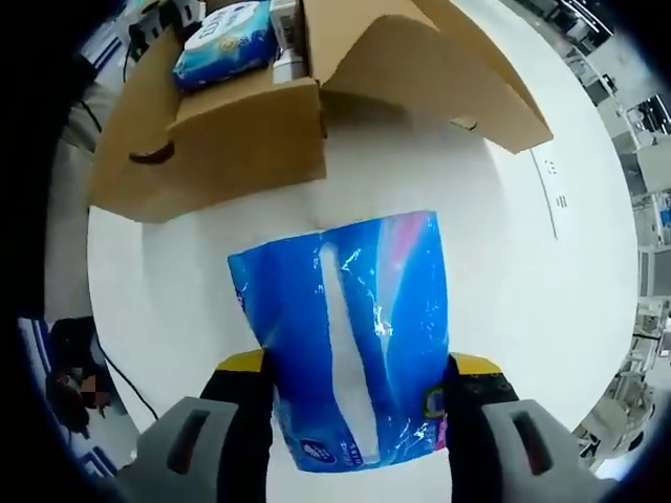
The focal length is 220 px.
[request] Camera-to-pixel x=475, y=219 range, in inches?
[reply] 6.1
[request] Can you tell how far pixel x=394, y=195 is from the camera, in inches?
[reply] 5.9
[request] I'm trying to tell which is farther from the camera, pixel x=263, y=254 or pixel x=411, y=188.
[reply] pixel x=411, y=188
[request] Tell me how far into the scene pixel x=186, y=365 sits, measured from the camera. (in inches)
[reply] 5.1
[request] Looking at this photo, what's the depth of pixel x=498, y=239, in inches?
[reply] 6.1
